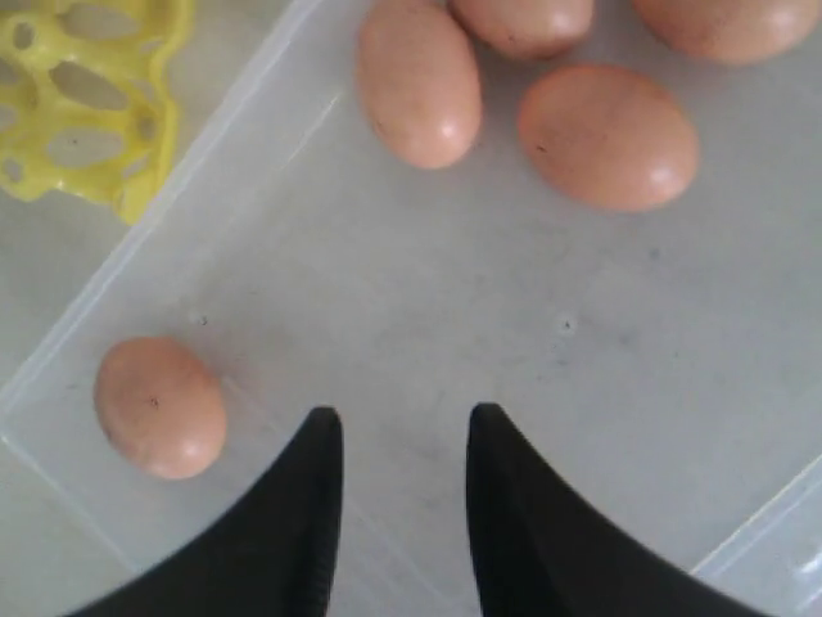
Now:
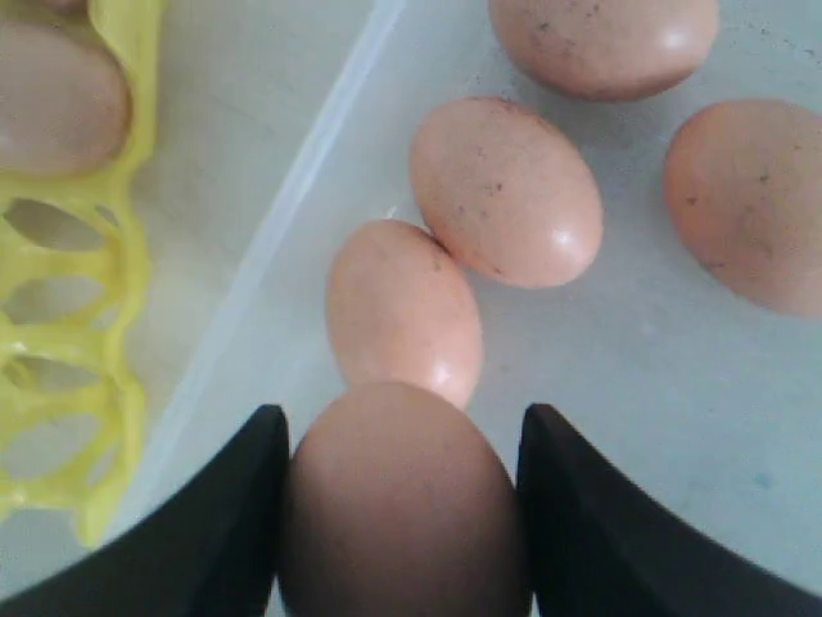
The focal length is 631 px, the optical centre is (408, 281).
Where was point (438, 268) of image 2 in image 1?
[455, 31]
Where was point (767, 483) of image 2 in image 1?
[660, 250]
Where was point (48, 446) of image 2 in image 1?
[73, 164]
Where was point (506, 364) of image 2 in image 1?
[484, 140]
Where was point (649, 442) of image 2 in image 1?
[581, 213]
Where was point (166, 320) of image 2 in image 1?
[194, 66]
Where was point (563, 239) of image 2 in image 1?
[557, 17]
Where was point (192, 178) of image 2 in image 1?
out of view
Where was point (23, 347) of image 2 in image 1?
[73, 57]
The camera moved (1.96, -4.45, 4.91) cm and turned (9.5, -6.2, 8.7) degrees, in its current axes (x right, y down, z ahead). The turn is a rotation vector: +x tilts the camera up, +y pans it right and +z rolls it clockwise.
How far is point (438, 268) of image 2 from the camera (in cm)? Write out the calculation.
Same point in image 1: (455, 31)
Lens distortion: small
Corrected for the turn = (455, 31) rotated by (-9.5, 6.2, -8.7) degrees = (491, 134)
Shift in y = 134 - 268 = -134 px
Pixels from centre = 134 - 281 = -147 px
Depth = (focal length · move down - pixels from centre · move ahead) / shift = (631 · (-4.45) - (-147) · 4.91) / (-134) = (-2807.95 - (-721.77)) / (-134) = -2086.18 / (-134) = 15.6 cm
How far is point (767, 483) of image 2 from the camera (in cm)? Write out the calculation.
Same point in image 1: (660, 250)
Lens distortion: small
Corrected for the turn = (660, 250) rotated by (-9.5, 6.2, -8.7) degrees = (743, 310)
Shift in y = 310 - 483 = -173 px
Pixels from centre = 310 - 281 = 29 px
Depth = (focal length · move down - pixels from centre · move ahead) / shift = (631 · (-4.45) - 29 · 4.91) / (-173) = (-2807.95 - 142.39) / (-173) = -2950.34 / (-173) = 17.1 cm
